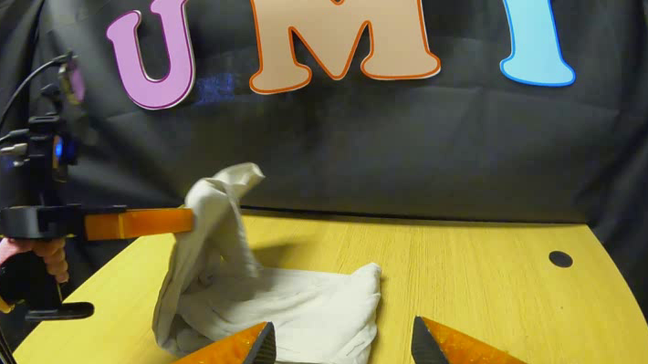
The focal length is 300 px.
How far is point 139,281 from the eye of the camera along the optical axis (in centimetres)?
56.2

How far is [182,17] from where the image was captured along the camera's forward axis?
1.609ft

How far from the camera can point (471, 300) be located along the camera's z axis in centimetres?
40.0

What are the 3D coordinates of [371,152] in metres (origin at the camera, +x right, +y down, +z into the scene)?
(0.097, -0.070, 0.599)

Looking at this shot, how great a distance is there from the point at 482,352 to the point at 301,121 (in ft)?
1.845

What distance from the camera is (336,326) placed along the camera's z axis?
0.356 m

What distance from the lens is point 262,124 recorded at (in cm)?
61.5

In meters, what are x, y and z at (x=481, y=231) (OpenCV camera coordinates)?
(0.357, 0.122, 0.586)

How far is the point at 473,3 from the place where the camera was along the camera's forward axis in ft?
1.315

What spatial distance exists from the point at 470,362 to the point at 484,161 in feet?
1.758

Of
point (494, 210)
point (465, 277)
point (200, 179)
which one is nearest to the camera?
point (465, 277)

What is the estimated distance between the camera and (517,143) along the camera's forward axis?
49.3 cm

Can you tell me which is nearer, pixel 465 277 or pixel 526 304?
pixel 526 304

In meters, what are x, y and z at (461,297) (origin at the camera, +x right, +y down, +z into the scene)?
(0.228, 0.215, 0.412)

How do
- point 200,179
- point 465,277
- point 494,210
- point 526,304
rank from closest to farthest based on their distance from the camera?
point 526,304 → point 465,277 → point 494,210 → point 200,179

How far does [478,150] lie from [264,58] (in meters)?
0.475

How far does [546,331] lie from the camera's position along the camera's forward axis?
28.9 cm

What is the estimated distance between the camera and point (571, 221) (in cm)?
52.3

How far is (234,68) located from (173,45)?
17.5cm

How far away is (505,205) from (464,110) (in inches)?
10.25

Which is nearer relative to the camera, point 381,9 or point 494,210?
point 381,9

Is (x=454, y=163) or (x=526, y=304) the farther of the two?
(x=454, y=163)

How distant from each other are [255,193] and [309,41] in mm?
438
